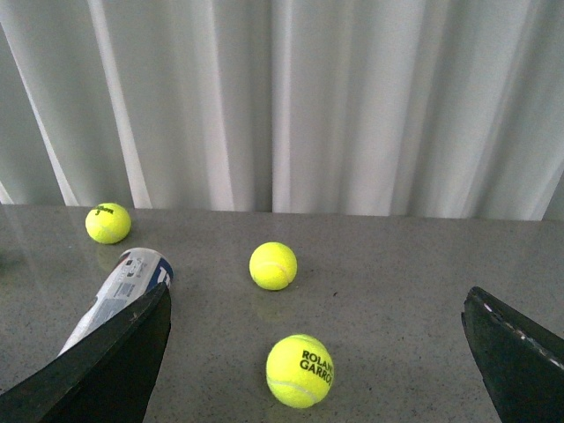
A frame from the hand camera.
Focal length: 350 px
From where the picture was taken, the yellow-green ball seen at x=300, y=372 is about 0.32 m away.
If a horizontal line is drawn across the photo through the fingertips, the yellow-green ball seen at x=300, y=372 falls below it.
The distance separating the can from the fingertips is 0.39 m.
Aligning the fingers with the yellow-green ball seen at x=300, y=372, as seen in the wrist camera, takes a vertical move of 0.22 m down.
